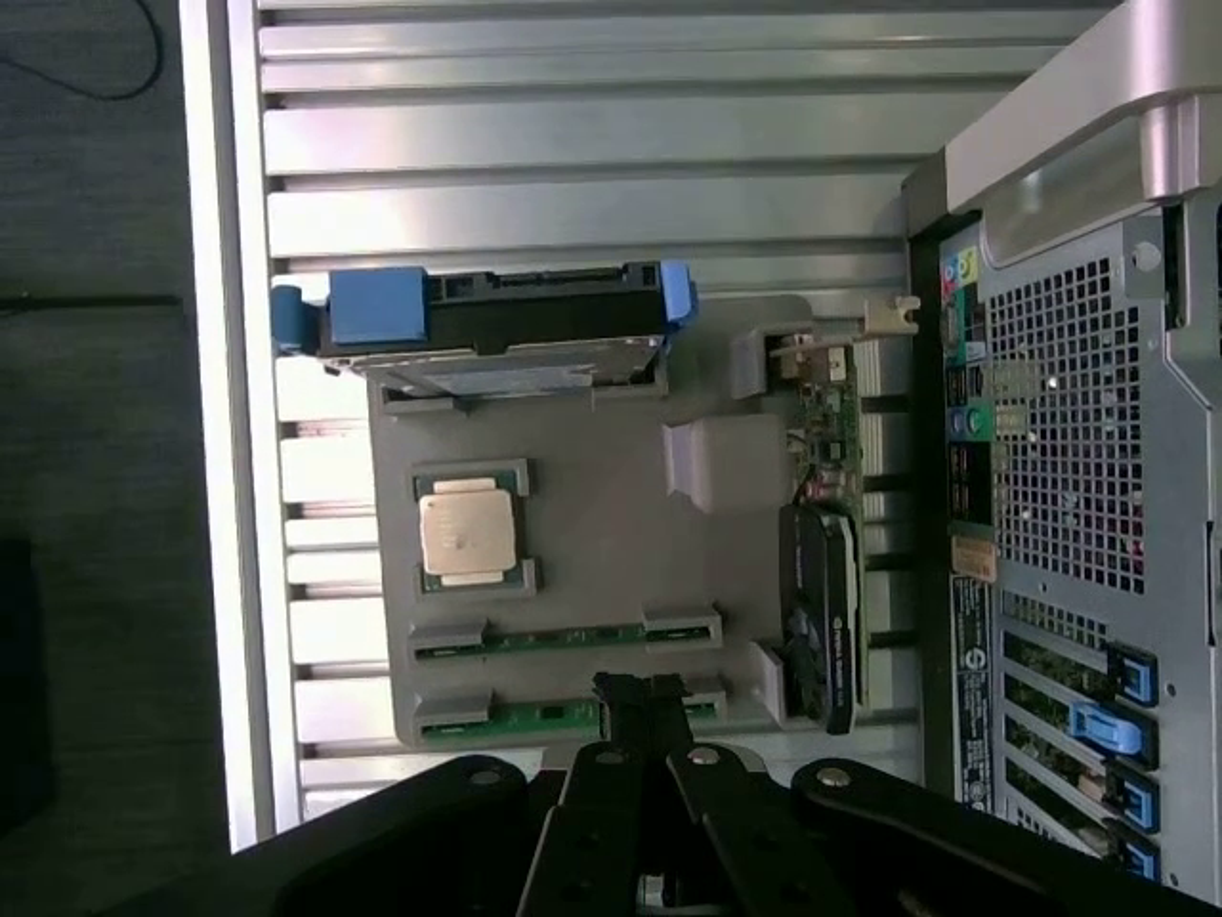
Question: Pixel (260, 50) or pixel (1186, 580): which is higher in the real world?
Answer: Pixel (1186, 580)

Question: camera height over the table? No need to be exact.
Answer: About 14 in

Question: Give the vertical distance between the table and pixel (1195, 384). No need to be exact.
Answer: About 6 in

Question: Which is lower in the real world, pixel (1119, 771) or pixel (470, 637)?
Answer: Pixel (470, 637)

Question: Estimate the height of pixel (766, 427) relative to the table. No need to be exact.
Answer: About 5 in

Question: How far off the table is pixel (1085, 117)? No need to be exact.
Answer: About 6 in

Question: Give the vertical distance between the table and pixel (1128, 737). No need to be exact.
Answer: About 5 in

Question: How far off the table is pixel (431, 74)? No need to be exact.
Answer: About 0 in

